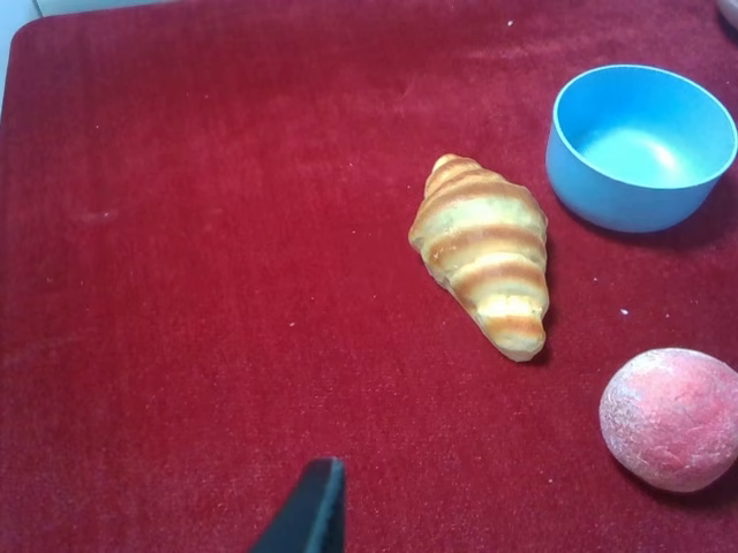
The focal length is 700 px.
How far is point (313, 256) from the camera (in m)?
0.43
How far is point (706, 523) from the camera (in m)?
0.33
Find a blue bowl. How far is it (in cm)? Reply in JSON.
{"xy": [640, 145], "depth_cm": 48.9}
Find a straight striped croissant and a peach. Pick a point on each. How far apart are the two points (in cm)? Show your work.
Straight striped croissant: at (483, 248), depth: about 38.4 cm
Peach: at (671, 417), depth: about 30.8 cm
Offset in the image plane: about 10.5 cm
Depth offset = 38.4 - 30.8 = 7.6 cm
Total distance = sqrt(offset in the image plane^2 + depth offset^2) = sqrt(10.5^2 + 7.6^2) = 13.0 cm
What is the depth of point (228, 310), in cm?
40.6
